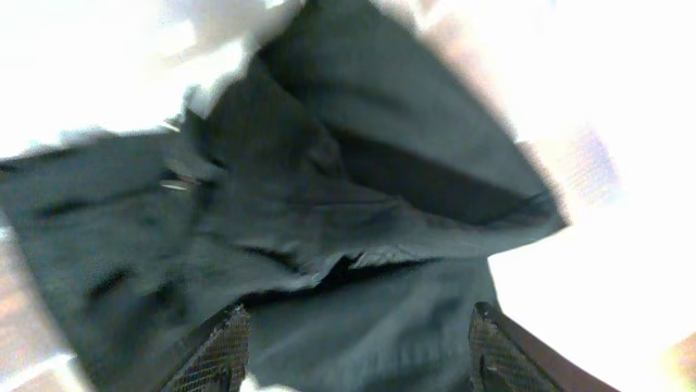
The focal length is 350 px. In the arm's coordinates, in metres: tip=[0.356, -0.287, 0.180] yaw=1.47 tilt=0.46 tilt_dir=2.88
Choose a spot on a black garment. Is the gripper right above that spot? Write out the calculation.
Black garment: pixel (359, 183)
Spot straight below the gripper: (330, 246)
Offset right in the image ≈ 0.023 m
Offset up in the image ≈ 0.045 m
Image right, in the arm's axes = (cos(yaw), sin(yaw)) = (cos(1.47), sin(1.47)) = (0.101, 0.995)
Image up, in the arm's axes = (-sin(yaw), cos(yaw)) = (-0.995, 0.101)
Move = offset right × image right + offset up × image up = 0.023 × (0.101, 0.995) + 0.045 × (-0.995, 0.101) = (-0.042, 0.027) m
Goal = tip + move = (0.356, -0.287) + (-0.042, 0.027) = (0.314, -0.260) m
Length of the move = √((-0.042)² + 0.027²) = 0.050 m
Lined up (within 0.02 m)? 0.050 ≥ 0.02, so no
